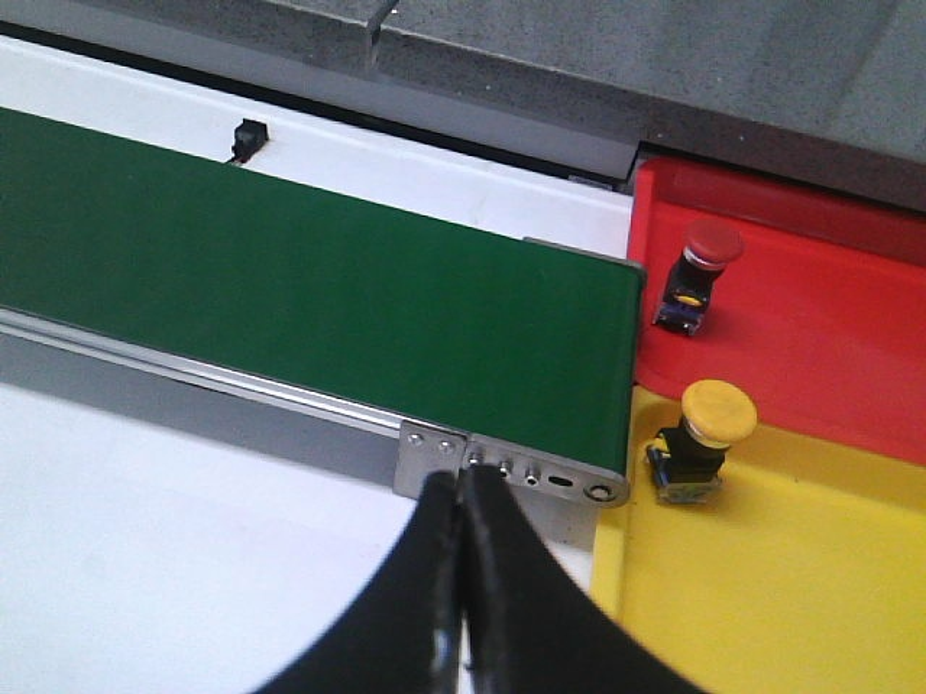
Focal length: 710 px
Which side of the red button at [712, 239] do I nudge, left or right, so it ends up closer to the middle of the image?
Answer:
right
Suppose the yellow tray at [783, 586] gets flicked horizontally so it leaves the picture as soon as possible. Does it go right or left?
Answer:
right
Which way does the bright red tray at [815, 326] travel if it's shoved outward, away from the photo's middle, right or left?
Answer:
right
